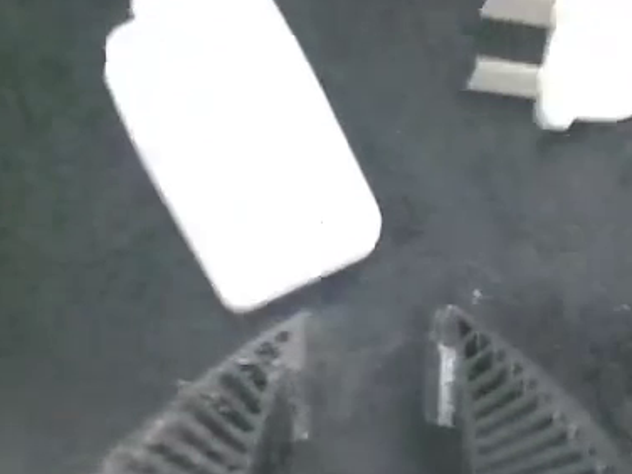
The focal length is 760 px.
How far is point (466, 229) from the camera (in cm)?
14.7
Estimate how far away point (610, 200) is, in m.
0.147
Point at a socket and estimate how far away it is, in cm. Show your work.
Pixel: (239, 131)
Edges: (145, 166), (316, 81)
Size in the image = √((316 − 145)² + (166 − 81)²) = 191 px
Physical size ≈ 3.3 cm
Depth = focal length × physical size ÷ size in the image = 760 × 3.3 ÷ 191 = 13.1 cm
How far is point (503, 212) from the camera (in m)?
0.147
